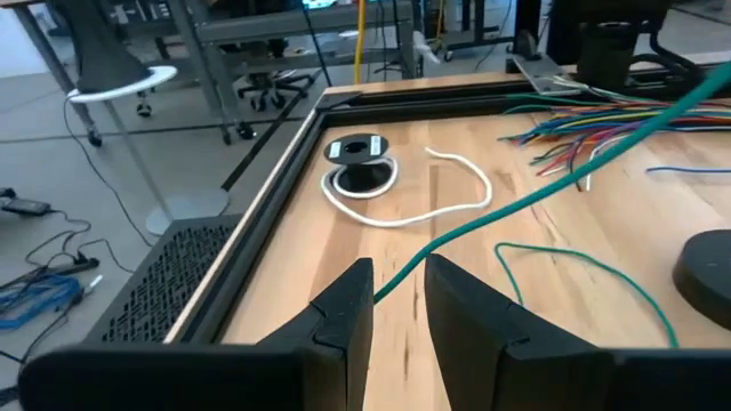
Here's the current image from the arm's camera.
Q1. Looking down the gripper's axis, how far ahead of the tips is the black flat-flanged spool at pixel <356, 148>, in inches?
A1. 11.5 in

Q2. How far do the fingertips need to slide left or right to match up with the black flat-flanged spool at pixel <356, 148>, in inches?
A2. 0.9 in left

